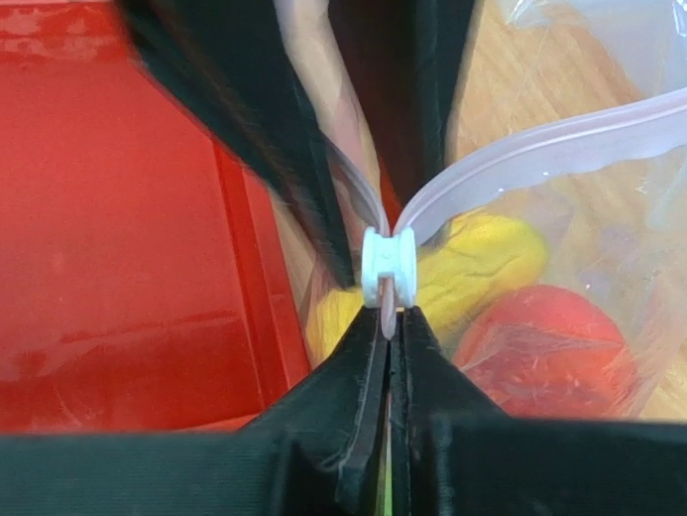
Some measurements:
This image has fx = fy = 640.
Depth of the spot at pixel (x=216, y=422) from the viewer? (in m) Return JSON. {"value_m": 0.376}
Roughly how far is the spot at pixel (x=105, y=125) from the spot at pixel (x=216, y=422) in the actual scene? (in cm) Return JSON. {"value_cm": 24.4}
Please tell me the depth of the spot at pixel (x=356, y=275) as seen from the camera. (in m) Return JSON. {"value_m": 0.150}
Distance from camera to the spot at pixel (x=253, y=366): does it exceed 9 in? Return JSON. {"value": true}
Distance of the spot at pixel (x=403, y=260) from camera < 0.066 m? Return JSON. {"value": false}
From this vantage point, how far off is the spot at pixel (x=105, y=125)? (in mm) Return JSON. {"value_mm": 485}
